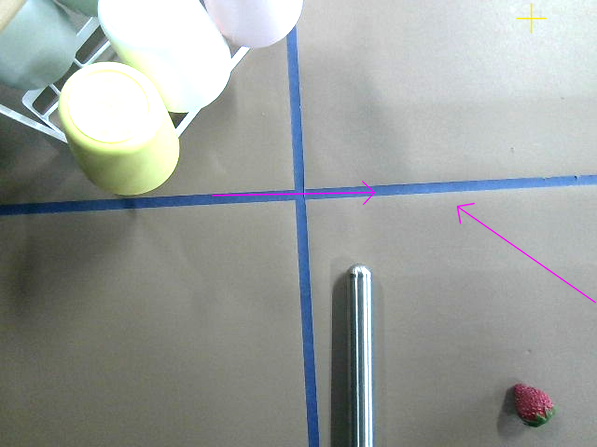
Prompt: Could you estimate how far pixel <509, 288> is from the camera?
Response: Somewhere near 405 mm.

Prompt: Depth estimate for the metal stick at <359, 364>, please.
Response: 384 mm.

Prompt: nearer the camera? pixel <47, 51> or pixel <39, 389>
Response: Pixel <47, 51>, I think.

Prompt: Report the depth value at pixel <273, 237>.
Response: Estimated at 403 mm.

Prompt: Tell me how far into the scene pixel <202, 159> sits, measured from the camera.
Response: Roughly 405 mm.

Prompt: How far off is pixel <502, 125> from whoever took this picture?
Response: Looks like 413 mm.

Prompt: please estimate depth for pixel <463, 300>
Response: About 404 mm.

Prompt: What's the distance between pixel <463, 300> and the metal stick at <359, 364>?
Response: Somewhere around 114 mm.

